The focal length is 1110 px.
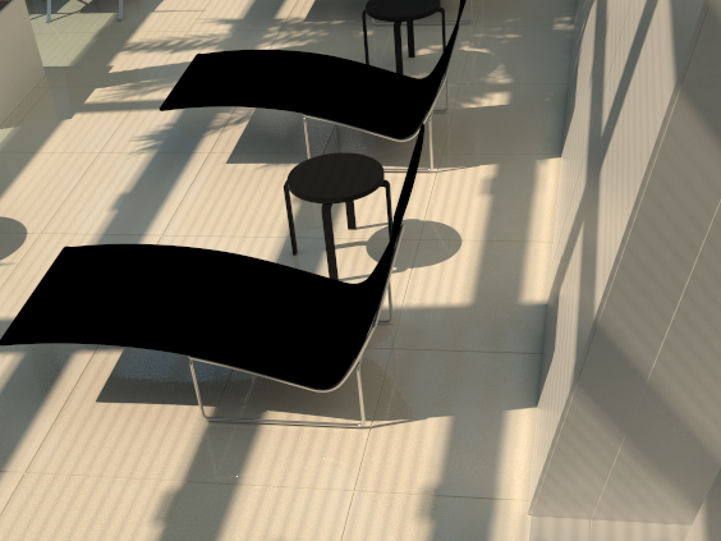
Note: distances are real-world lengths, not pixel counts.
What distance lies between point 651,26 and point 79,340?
292 centimetres

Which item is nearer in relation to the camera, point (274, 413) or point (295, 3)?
point (274, 413)

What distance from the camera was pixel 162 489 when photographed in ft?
17.1

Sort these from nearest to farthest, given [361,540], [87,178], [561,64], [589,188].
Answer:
[361,540] < [589,188] < [87,178] < [561,64]

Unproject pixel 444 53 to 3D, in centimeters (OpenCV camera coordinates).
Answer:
(58, -144, 817)

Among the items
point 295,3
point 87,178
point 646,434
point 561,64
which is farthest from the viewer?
point 295,3

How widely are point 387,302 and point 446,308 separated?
0.34 meters

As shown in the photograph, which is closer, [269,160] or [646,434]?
[646,434]

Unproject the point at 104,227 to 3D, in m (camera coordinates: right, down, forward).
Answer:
(-1.65, -0.26, 7.44)

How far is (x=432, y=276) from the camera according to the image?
6604mm

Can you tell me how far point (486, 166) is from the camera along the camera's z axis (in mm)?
7708

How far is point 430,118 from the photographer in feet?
24.7

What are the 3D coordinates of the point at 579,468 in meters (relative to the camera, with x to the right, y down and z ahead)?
(0.93, 0.82, 4.65)

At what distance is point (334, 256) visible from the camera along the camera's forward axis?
6.56 meters

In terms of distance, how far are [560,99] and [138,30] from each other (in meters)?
3.96

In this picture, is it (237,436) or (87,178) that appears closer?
(237,436)

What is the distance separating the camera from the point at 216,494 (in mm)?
5135

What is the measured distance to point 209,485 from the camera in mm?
5196

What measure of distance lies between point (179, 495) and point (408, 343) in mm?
1569

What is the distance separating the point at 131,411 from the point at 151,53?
193 inches

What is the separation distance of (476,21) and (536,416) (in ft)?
17.2

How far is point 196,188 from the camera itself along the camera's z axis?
779 centimetres

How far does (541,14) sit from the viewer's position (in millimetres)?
9922
